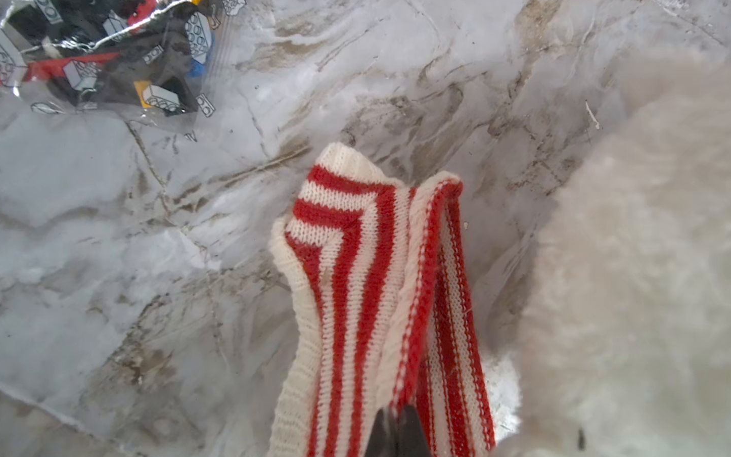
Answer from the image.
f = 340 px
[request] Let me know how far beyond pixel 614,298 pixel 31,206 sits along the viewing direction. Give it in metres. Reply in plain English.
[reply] By about 0.126 meters.
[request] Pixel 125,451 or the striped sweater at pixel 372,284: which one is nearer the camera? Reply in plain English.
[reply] Looks like the striped sweater at pixel 372,284.
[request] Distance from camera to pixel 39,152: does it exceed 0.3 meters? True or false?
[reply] False.
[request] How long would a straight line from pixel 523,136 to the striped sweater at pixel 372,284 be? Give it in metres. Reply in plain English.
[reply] 0.141 meters
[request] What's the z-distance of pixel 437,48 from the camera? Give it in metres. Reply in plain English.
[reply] Maybe 0.215 meters.
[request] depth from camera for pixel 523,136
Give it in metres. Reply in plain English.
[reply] Estimated at 0.205 meters.
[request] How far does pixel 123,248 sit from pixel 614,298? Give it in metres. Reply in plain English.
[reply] My estimate is 0.216 meters.
